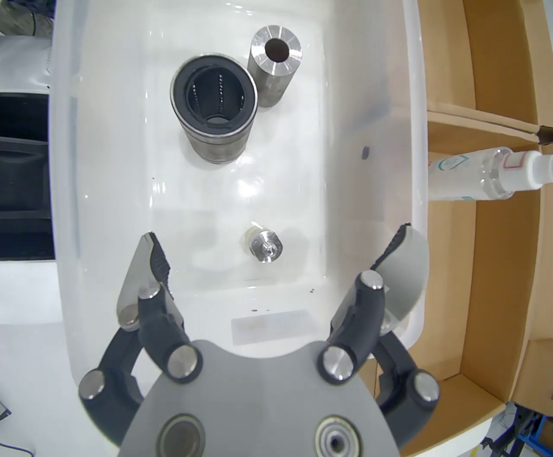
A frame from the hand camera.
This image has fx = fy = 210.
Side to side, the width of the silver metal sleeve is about 36 mm.
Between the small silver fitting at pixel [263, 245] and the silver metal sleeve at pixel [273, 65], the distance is 132 mm.
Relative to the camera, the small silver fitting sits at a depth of 159 mm.
